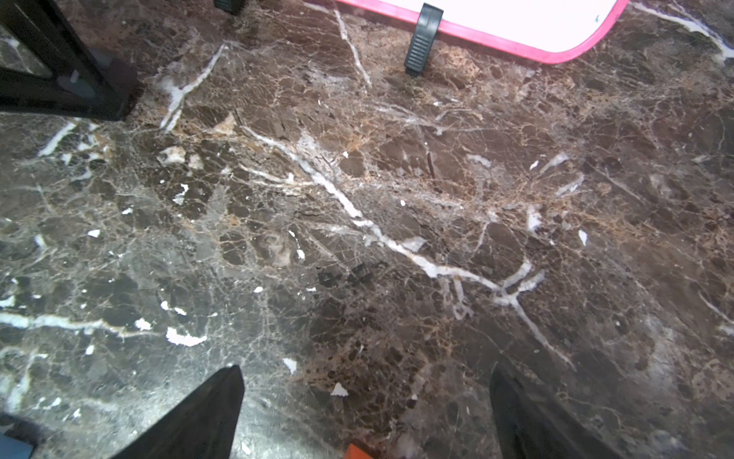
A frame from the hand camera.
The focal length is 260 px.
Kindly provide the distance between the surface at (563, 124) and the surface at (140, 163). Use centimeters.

27.6 cm

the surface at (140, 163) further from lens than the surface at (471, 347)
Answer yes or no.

Yes

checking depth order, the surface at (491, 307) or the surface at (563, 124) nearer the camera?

The surface at (491, 307)

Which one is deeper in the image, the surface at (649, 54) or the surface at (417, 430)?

The surface at (649, 54)

